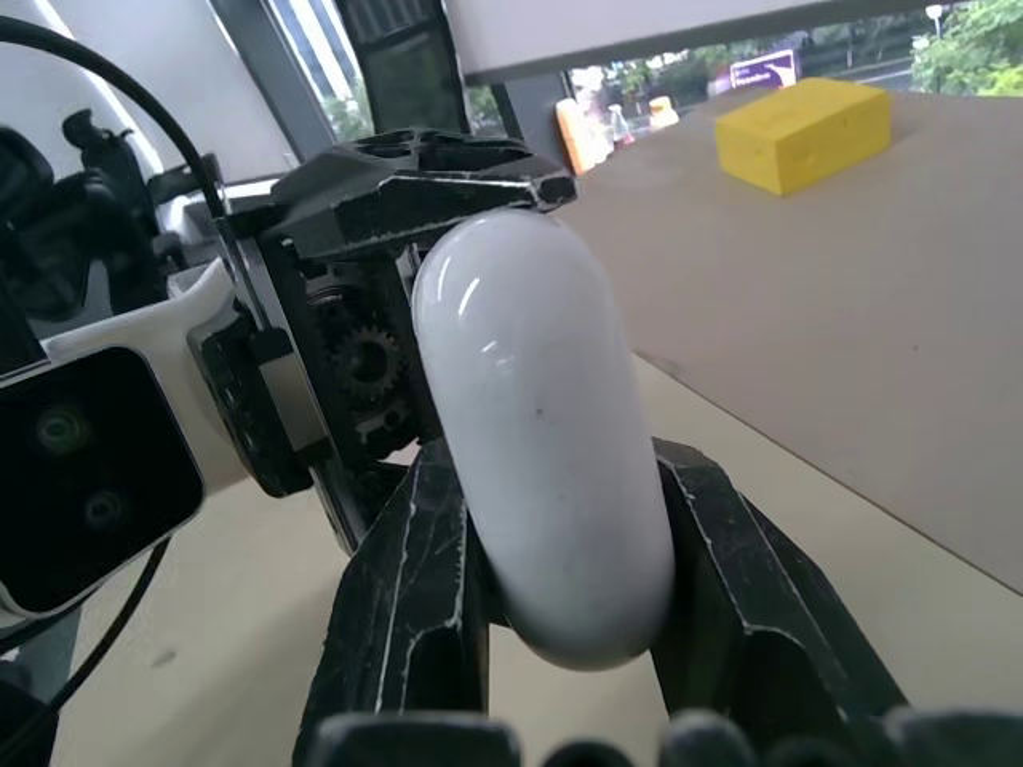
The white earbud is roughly 0.021 m across.
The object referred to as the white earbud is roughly 0.051 m long.
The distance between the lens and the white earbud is 0.063 m.
